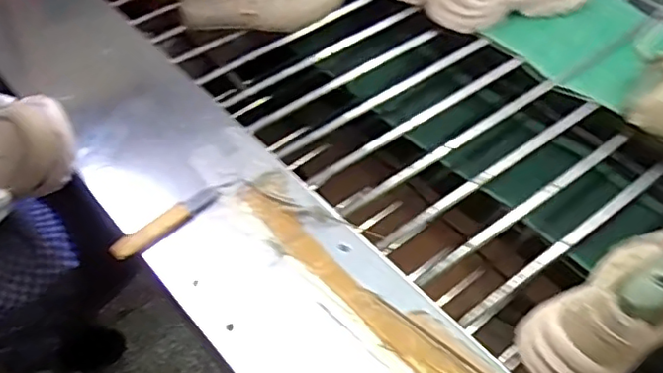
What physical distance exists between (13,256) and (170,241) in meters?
0.30

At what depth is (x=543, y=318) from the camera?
0.71m

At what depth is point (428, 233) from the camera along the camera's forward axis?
48.20 inches

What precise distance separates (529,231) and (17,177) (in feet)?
3.35

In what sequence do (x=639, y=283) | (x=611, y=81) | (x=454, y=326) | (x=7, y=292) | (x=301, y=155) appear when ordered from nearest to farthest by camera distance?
(x=639, y=283) → (x=454, y=326) → (x=7, y=292) → (x=301, y=155) → (x=611, y=81)

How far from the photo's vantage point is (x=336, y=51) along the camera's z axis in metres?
1.12

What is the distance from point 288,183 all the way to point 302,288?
0.593ft

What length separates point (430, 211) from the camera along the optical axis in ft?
2.83

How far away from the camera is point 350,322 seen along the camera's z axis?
67.4 centimetres

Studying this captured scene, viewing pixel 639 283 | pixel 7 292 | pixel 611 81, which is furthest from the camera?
pixel 611 81

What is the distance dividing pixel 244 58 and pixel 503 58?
45.8 cm

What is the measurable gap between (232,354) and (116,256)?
0.19 m

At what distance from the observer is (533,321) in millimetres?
720

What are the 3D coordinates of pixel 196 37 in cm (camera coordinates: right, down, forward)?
(-25.6, -28.1, 110.1)

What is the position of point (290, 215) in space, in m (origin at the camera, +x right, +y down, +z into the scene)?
(-0.056, 0.038, 0.771)

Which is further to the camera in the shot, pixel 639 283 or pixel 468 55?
pixel 468 55

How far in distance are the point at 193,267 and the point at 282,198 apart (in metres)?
0.16

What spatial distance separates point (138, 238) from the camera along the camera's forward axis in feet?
2.33

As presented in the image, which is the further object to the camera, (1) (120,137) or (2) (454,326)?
(1) (120,137)

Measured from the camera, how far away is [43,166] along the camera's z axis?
69.4 centimetres

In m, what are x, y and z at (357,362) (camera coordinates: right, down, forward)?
(0.028, 0.194, 0.643)

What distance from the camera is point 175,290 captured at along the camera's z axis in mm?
683
